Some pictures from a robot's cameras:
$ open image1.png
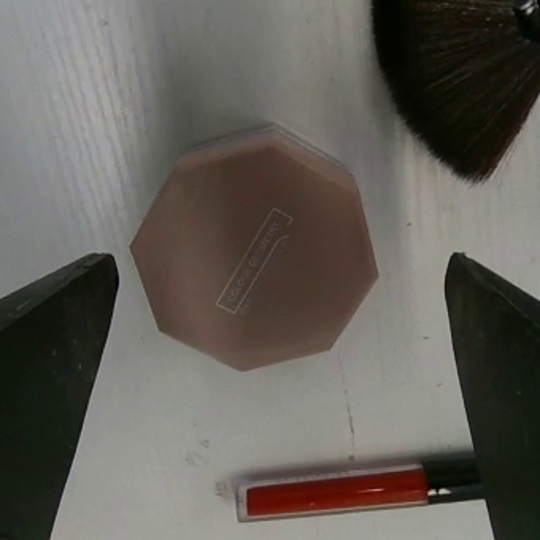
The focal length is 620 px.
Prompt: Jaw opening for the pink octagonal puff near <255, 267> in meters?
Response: Approximately 0.062 m

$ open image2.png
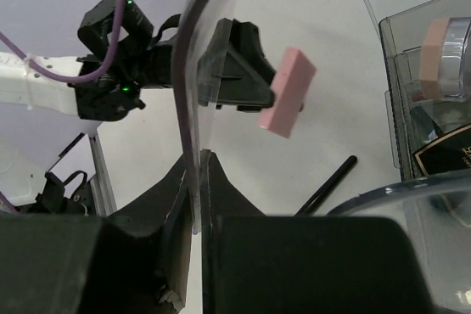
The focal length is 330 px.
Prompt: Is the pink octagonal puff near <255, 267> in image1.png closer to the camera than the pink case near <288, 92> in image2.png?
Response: Yes

